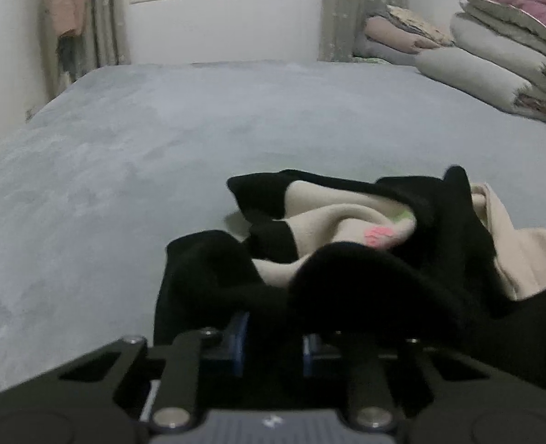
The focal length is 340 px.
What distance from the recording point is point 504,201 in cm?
37.1

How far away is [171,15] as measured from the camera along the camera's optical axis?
2.06m

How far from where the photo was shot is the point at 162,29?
2.10m

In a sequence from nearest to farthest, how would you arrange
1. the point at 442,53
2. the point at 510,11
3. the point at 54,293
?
the point at 54,293 < the point at 510,11 < the point at 442,53

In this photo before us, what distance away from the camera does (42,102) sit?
6.062ft

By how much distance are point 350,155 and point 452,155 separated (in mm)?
183

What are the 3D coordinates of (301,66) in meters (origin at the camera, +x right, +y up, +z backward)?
(0.114, 0.616, -1.255)

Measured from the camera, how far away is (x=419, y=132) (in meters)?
0.59

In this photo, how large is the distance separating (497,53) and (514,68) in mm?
111

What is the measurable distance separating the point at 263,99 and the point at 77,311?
25.44 inches

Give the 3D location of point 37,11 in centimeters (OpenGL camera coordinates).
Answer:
(-158.3, 144.5, -156.9)

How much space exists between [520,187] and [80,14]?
2.33 m

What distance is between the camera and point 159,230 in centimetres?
29.8

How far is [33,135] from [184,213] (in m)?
0.51

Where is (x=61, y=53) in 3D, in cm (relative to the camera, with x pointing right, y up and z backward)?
(-141.5, 115.3, -178.4)

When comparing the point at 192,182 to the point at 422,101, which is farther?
the point at 422,101

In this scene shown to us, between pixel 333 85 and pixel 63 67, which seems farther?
pixel 63 67

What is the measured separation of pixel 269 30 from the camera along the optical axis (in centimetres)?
228.9

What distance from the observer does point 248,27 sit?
2242 millimetres

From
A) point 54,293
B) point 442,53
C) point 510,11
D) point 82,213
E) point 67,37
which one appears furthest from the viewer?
point 67,37

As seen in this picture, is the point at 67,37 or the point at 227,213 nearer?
the point at 227,213

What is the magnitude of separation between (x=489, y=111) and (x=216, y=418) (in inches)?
42.86

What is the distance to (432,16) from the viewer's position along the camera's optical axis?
2060 mm
